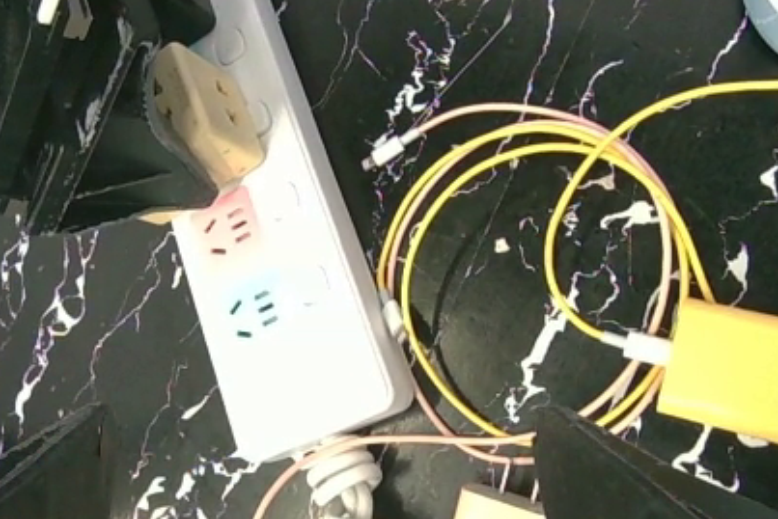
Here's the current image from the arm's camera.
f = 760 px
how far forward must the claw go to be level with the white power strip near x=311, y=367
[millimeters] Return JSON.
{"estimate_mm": 111}
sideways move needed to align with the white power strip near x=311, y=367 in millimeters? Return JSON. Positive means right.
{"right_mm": -7}
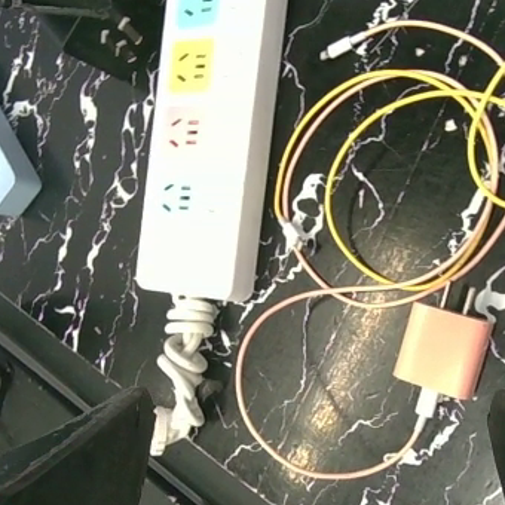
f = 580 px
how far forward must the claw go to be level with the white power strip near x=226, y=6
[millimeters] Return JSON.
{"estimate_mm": 298}
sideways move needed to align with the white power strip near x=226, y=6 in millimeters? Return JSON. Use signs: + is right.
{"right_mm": -59}
